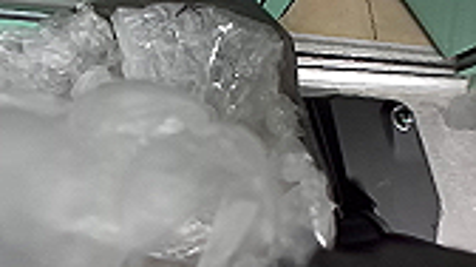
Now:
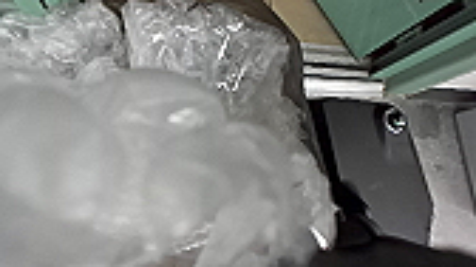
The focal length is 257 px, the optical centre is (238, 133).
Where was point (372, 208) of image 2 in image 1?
[380, 206]
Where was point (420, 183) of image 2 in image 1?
[428, 179]
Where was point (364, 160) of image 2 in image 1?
[371, 158]
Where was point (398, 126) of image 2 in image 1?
[406, 123]
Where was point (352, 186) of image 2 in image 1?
[360, 184]
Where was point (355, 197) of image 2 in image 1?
[363, 195]
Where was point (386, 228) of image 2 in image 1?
[394, 225]
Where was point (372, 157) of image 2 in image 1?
[380, 155]
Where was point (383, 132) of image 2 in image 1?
[392, 129]
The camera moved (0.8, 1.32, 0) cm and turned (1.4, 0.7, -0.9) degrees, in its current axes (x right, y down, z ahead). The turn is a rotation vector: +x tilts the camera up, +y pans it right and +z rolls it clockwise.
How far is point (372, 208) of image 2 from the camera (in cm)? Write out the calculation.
Same point in image 1: (380, 206)
Lens distortion: small
With the camera's turn undone = (380, 206) rotated by (-1.4, -0.7, 0.9) degrees = (376, 215)
Disparity in y = 215 - 208 = 7 px, too small to triangulate
Depth: about 52.6 cm
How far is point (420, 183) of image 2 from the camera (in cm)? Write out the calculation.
Same point in image 1: (428, 179)
Lens distortion: small
With the camera's turn undone = (428, 179) rotated by (-1.4, -0.7, 0.9) degrees = (423, 188)
Disparity in y = 188 - 183 = 5 px, too small to triangulate
Depth: about 58.3 cm
